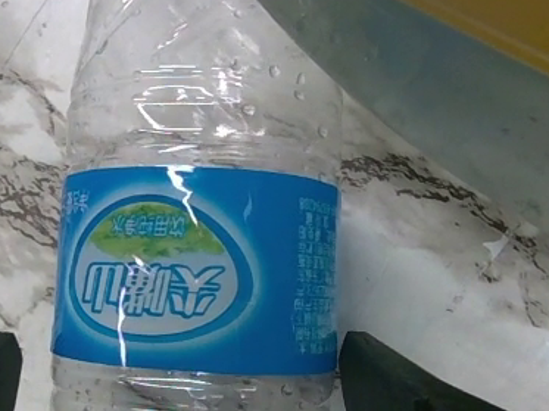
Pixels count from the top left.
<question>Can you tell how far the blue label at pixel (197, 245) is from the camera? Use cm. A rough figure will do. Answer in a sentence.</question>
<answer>Relative to the camera, the blue label at pixel (197, 245) sits at a depth of 12cm.</answer>
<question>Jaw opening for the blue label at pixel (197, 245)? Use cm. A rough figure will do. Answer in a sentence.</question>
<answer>From the image, the width of the blue label at pixel (197, 245) is estimated at 4cm.</answer>
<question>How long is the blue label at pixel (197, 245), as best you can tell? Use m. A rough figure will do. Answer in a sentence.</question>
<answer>The object referred to as the blue label at pixel (197, 245) is roughly 0.06m long.</answer>
